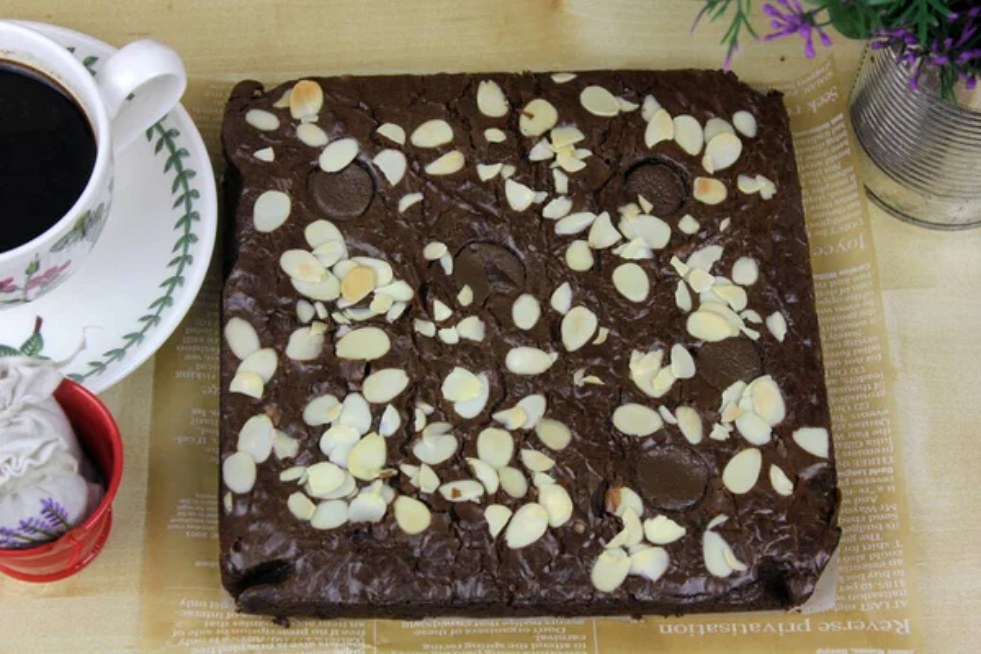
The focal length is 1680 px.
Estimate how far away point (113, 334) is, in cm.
56.3
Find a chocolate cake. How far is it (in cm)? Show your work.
Pixel: (520, 350)
Edges: (226, 316), (824, 389)
Apparent span = sqrt((824 - 226)^2 + (389 - 316)^2) = 602 px
Actual span ≈ 20.2 cm
Distance = focal length * actual span / apparent span = 1680 * 20.2 / 602 = 56.4 cm
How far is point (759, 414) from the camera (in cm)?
56.1
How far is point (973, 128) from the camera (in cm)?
57.5
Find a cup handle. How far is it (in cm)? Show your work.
Pixel: (143, 79)
Edges: (113, 149), (161, 43)
Apparent span = sqrt((161 - 113)^2 + (149 - 43)^2) = 116 px
Actual span ≈ 3.6 cm
Distance = focal length * actual span / apparent span = 1680 * 3.6 / 116 = 52.1 cm
